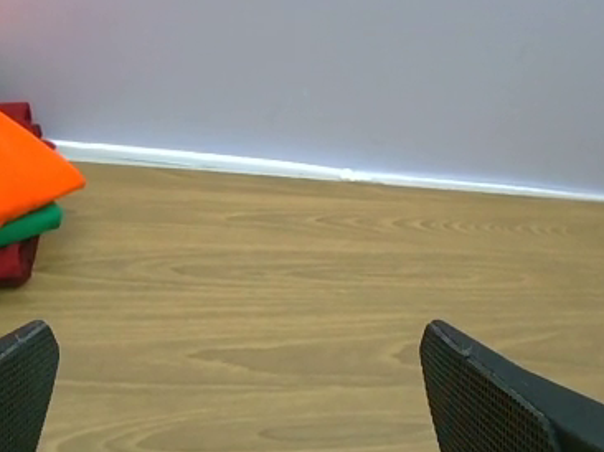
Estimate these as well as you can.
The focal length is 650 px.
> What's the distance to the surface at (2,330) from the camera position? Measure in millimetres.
497 mm
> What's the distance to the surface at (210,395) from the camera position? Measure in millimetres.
513 mm
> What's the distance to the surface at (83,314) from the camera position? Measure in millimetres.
530 mm
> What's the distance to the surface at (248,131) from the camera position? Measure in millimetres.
713 mm
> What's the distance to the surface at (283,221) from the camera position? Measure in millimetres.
678 mm
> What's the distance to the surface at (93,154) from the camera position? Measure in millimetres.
673 mm
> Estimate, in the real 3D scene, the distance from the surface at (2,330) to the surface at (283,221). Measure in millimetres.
297 mm
